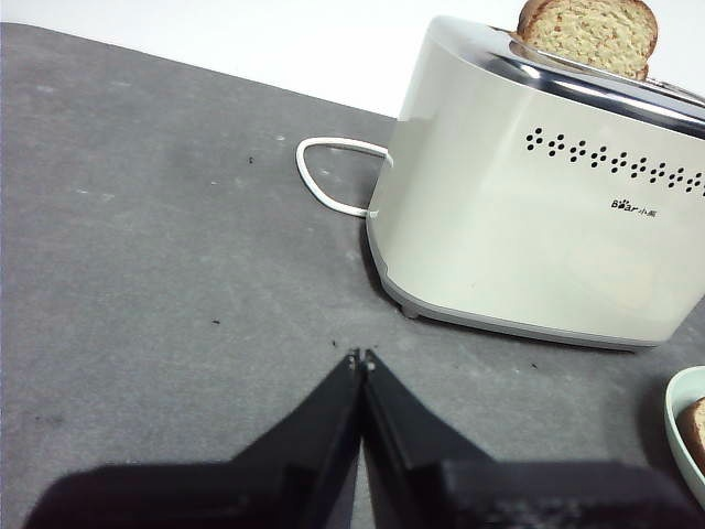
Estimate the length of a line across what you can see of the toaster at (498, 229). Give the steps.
True span ~ 18.2 cm
Edges: (480, 328), (534, 49)
Span in the image = sqrt((534 - 480)**2 + (328 - 49)**2) = 284 px
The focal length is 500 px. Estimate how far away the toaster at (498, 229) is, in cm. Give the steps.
Distance from the camera = focal length * true span / span in the image = 500 * 18.2 / 284 = 32.0 cm
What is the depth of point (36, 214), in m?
0.342
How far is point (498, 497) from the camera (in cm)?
5.2
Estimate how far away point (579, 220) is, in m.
0.306
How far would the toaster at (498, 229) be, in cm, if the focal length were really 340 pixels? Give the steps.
Distance from the camera = focal length * true span / span in the image = 340 * 18.2 / 284 = 21.8 cm
